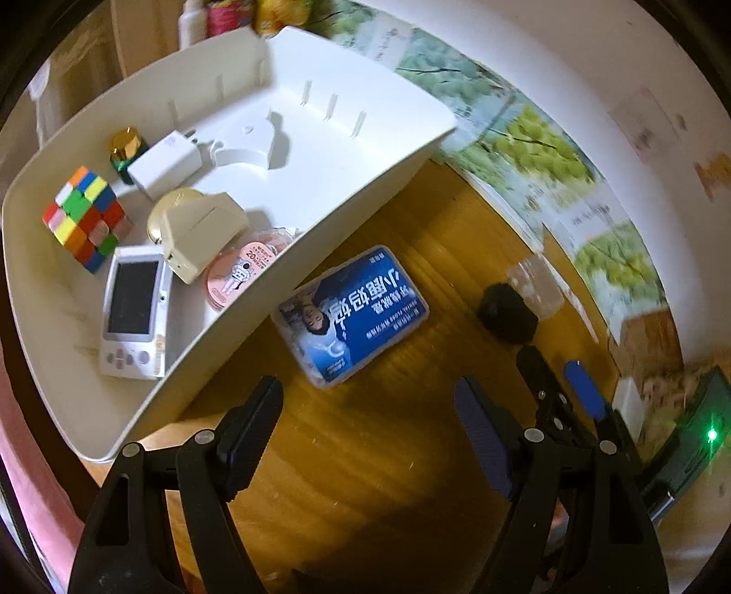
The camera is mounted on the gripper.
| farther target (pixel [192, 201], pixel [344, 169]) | pixel [344, 169] |
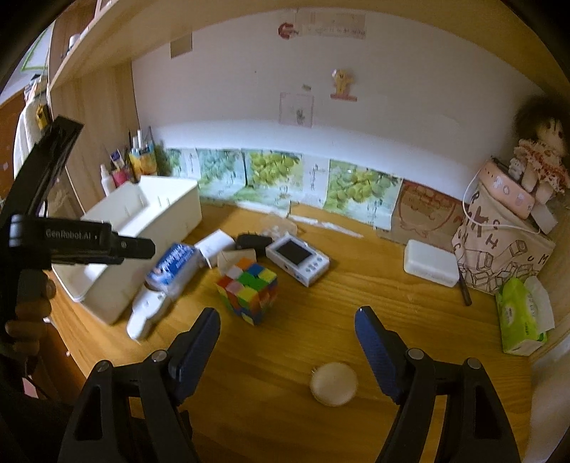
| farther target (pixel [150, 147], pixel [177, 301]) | pixel [150, 147] |
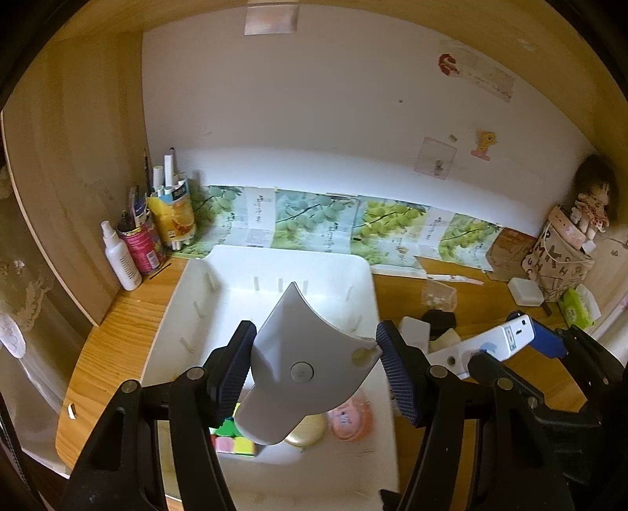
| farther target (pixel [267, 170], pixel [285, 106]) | pixel [267, 170] |
